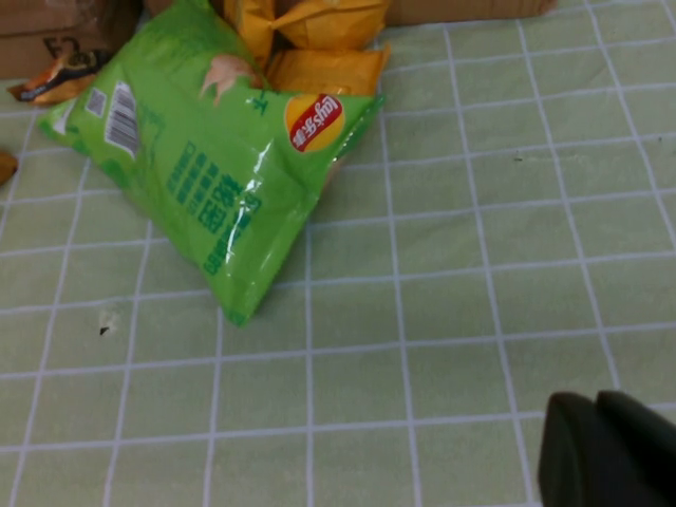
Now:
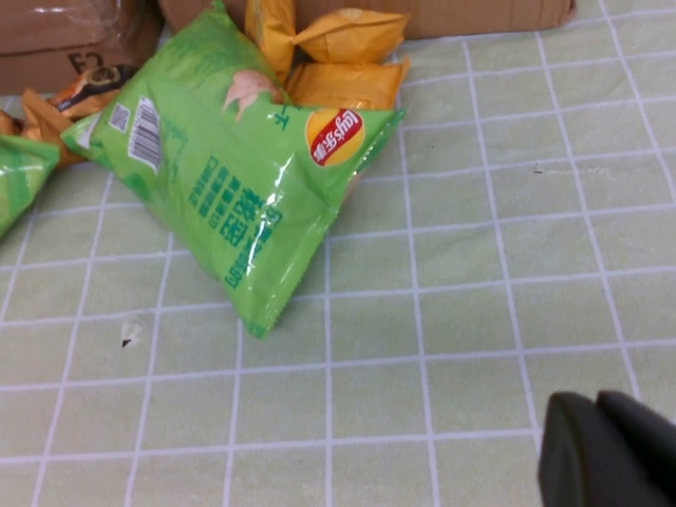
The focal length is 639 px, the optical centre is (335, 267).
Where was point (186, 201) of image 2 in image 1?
[164, 187]
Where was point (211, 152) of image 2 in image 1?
[189, 138]
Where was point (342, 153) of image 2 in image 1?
[322, 139]
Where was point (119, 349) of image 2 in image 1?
[97, 337]
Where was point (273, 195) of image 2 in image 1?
[252, 182]
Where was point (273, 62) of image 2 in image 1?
[252, 47]
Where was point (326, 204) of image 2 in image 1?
[306, 190]
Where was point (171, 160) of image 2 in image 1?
[148, 145]
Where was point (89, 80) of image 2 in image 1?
[65, 65]
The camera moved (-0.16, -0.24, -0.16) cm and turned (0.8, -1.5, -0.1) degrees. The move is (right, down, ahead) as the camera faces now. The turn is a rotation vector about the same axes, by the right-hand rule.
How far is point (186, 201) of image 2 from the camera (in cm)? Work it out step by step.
In image 1: (164, 187)
Lens distortion: small
With the camera's turn undone = (164, 187) rotated by (-0.8, 1.5, 0.1) degrees = (182, 196)
Disparity in y = 196 - 201 = -5 px, too small to triangulate
Estimated depth ≈ 34.7 cm
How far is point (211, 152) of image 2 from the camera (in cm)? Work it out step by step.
In image 1: (189, 138)
Lens distortion: small
With the camera's turn undone = (189, 138) rotated by (-0.8, 1.5, 0.1) degrees = (207, 148)
Disparity in x = 207 - 211 = -4 px, too small to triangulate
Estimated depth ≈ 33.7 cm
